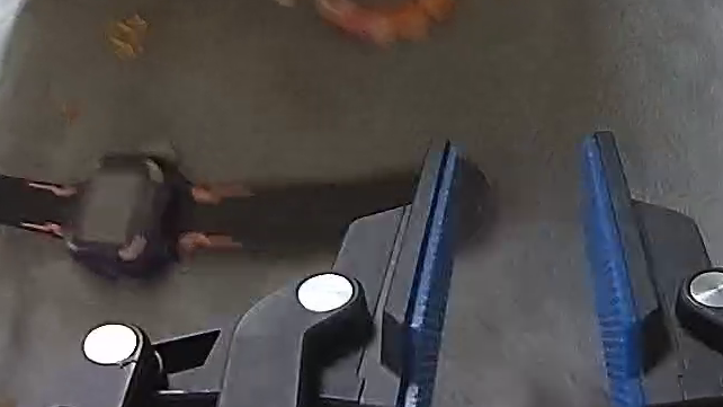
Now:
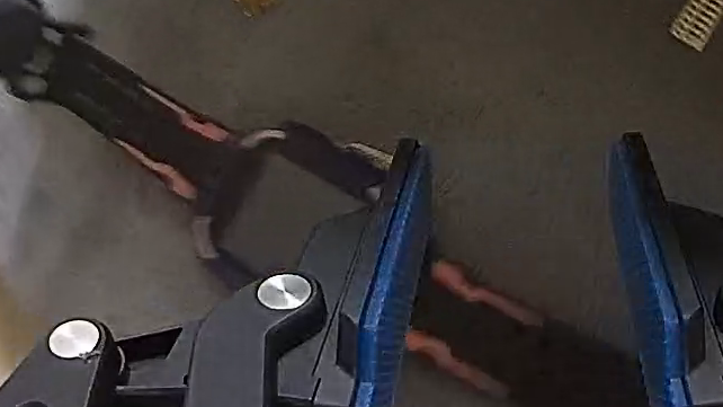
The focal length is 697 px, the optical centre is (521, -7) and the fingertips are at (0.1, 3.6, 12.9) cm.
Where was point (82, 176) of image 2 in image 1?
[3, 276]
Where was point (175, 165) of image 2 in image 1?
[52, 220]
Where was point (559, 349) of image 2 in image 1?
[262, 200]
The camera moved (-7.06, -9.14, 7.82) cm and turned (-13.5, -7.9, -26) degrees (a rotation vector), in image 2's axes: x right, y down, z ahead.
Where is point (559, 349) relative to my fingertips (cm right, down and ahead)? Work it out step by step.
Match in image 1: (262, 200)
Lens distortion: large, but it has little effect on this depth
Without the rotation = (262, 200) rotated by (13.5, 7.9, 26) degrees = (344, -73)
Disparity in y = -73 - 349 = -422 px
Pixels from centre = -73 - (-7) = -66 px
Depth = (focal length * move down - pixels from centre * move ahead) / disparity = (697 * (-9.14) - (-66) * 7.82) / (-422) = (-6370.58 - (-516.12)) / (-422) = -5854.46 / (-422) = 13.9 cm
Right of the camera ~ 0.8 cm
Down from the camera ~ 7.8 cm
From the fingertips = (right, down, depth) - fingertips = (0.8, 7.8, 13.9) - (0.1, 3.6, 12.9) = (0.7, 4.2, 1.0) cm
Is that point where the fingertips would close? no
